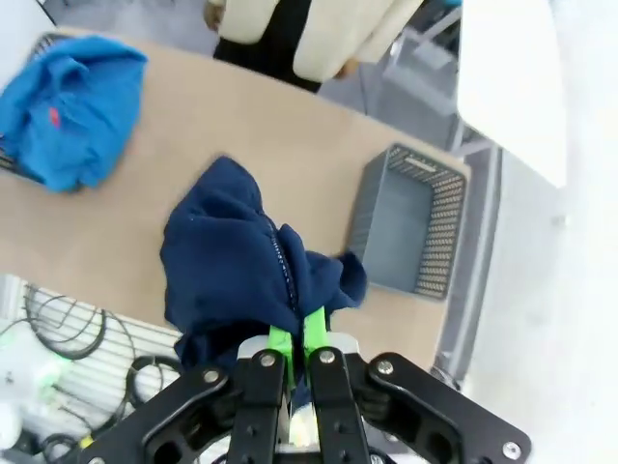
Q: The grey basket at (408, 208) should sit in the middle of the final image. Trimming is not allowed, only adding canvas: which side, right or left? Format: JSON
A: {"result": "right"}
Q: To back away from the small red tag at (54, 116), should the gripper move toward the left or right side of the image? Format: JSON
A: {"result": "right"}
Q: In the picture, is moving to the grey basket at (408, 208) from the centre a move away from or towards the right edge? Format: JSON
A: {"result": "towards"}
